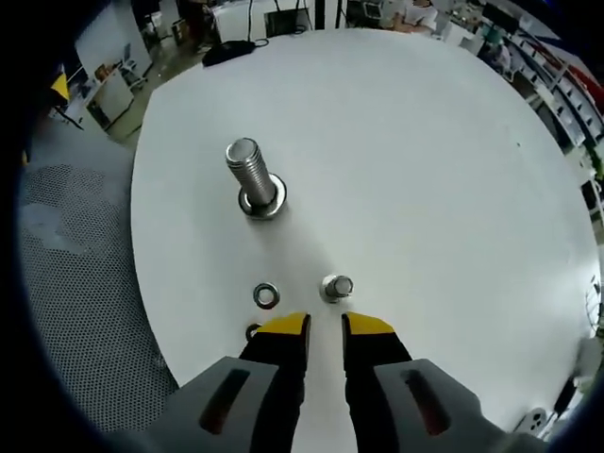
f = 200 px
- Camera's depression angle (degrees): 71
